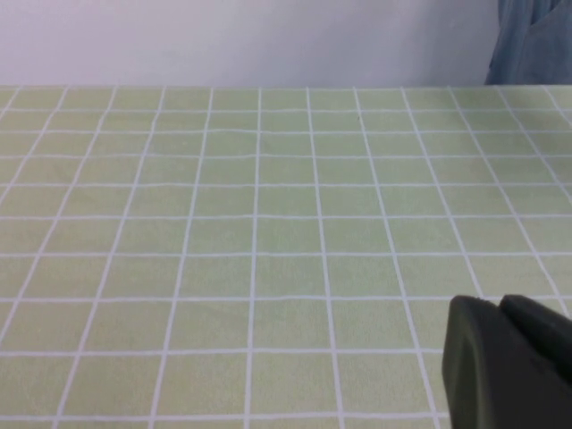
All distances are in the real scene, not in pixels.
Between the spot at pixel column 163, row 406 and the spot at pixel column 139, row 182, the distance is 206 mm.
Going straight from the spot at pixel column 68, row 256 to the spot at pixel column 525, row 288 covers 306 mm.
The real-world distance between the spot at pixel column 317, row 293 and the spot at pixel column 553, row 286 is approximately 153 mm.
